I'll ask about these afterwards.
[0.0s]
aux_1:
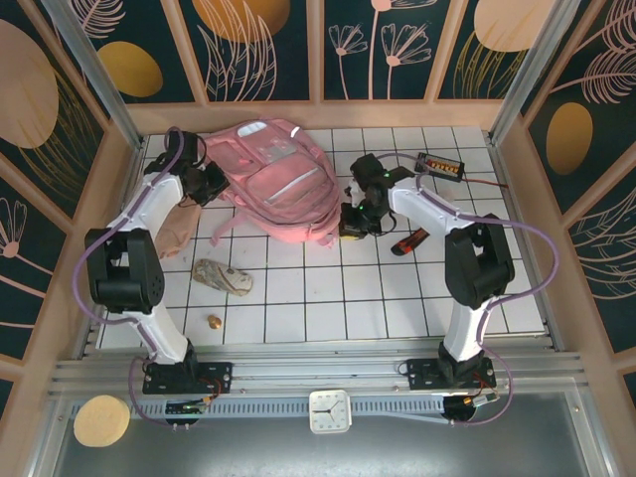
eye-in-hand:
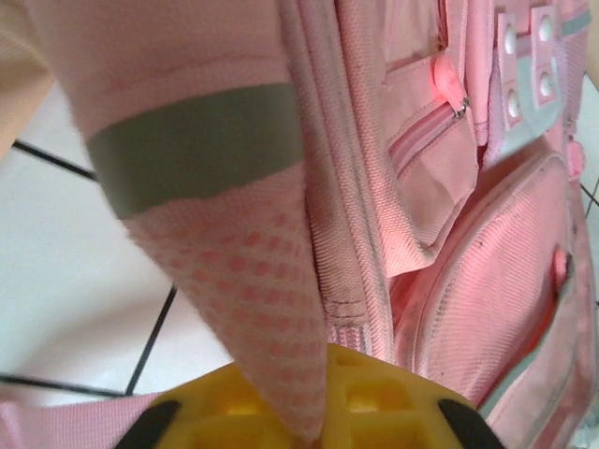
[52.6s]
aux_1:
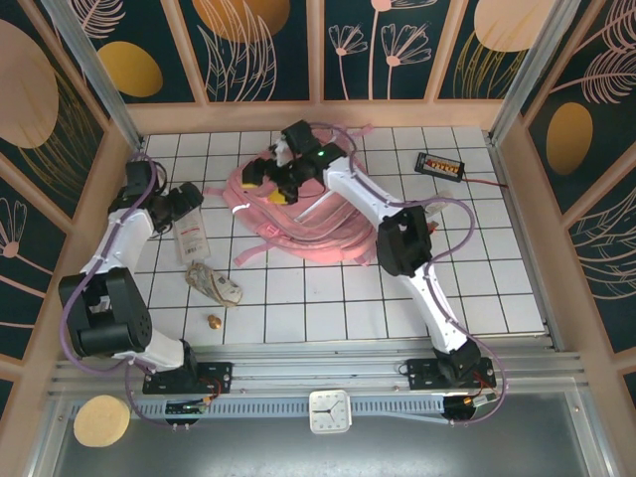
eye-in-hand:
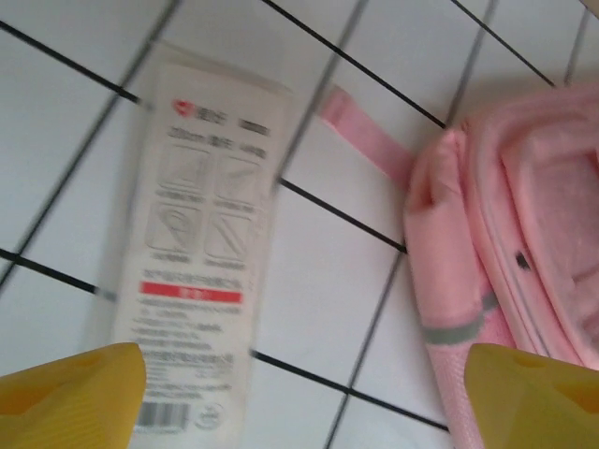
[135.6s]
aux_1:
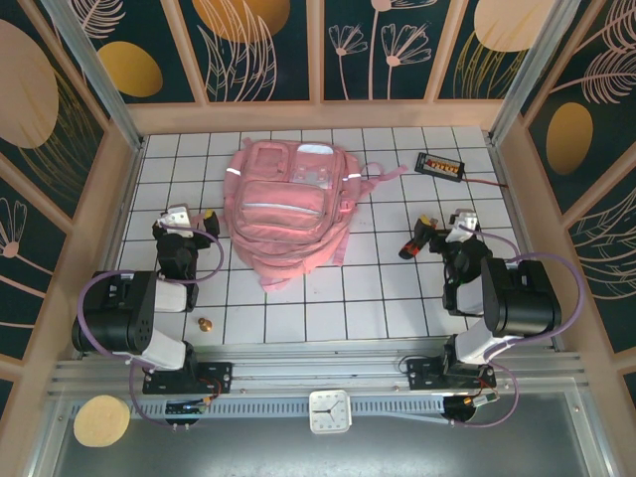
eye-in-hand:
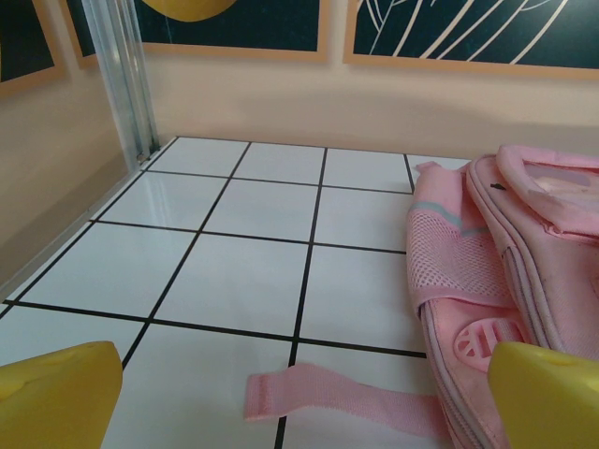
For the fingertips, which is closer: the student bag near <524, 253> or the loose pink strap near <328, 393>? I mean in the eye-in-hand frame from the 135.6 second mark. The loose pink strap
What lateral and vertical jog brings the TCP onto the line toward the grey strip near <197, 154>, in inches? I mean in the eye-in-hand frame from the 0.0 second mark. Left: 0.6 inches, up: 2.3 inches
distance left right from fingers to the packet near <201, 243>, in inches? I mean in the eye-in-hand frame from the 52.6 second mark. Left: 2.2 inches
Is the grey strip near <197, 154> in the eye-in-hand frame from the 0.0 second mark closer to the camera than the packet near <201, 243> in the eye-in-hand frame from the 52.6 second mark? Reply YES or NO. YES
